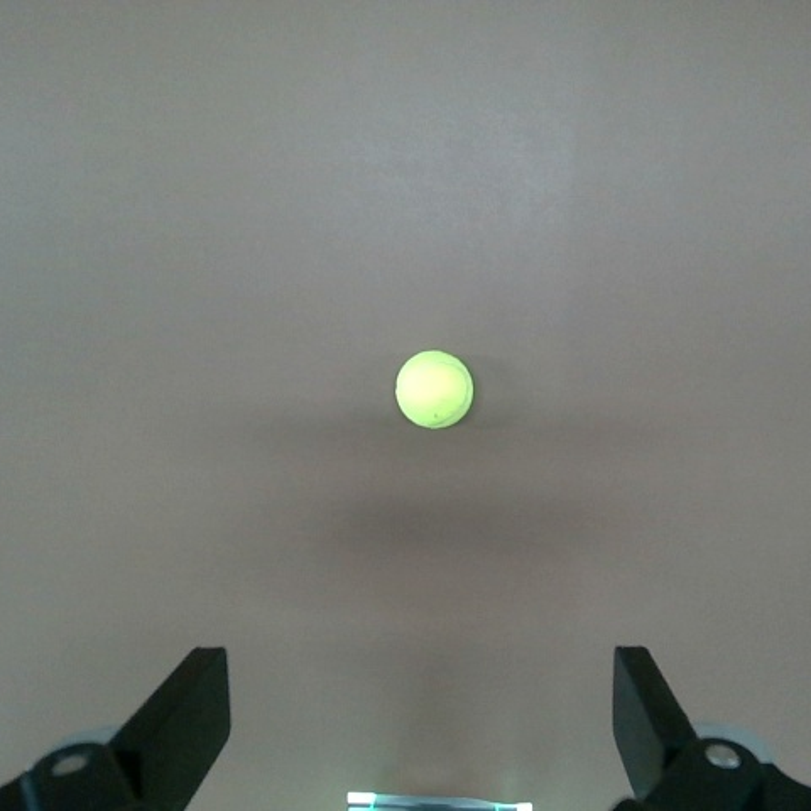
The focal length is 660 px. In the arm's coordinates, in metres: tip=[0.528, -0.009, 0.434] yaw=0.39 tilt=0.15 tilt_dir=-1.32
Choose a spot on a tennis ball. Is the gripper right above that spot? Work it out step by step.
Tennis ball: at (435, 387)
Going straight down, the gripper lands at: (462, 374)
Gap right in the image ≈ -0.023 m
Gap up in the image ≈ -0.008 m
Image right, in the arm's axes = (cos(yaw), sin(yaw)) = (cos(0.39), sin(0.39)) = (0.925, 0.380)
Image up, in the arm's axes = (-sin(yaw), cos(yaw)) = (-0.380, 0.925)
Move = gap right × image right + gap up × image up = -0.023 × (0.925, 0.380) + (-0.008) × (-0.380, 0.925) = (-0.018, -0.016) m
Target = tip + move = (0.528, -0.009) + (-0.018, -0.016) = (0.510, -0.025) m
Length of the move = √((-0.018)² + (-0.016)²) = 0.024 m
Lined up (within 0.02 m)? 0.024 ≥ 0.02, so no
